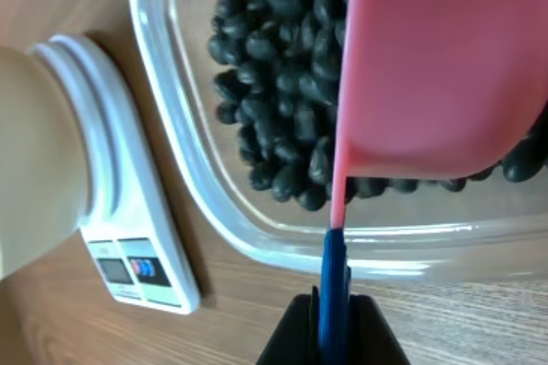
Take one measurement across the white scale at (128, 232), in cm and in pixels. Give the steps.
True size ≈ 21.3 cm
Edge pixels: (61, 35), (155, 308)
Apparent size = sqrt((155 - 61)^2 + (308 - 35)^2) = 289 px
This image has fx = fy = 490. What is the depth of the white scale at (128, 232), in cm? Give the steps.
Depth = focal length * true size / apparent size = 490 * 21.3 / 289 = 36.1 cm
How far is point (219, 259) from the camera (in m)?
0.317
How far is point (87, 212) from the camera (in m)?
0.339
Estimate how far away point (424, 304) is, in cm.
20.5
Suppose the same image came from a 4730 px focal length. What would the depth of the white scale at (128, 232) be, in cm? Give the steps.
Depth = focal length * true size / apparent size = 4730 * 21.3 / 289 = 348.6 cm
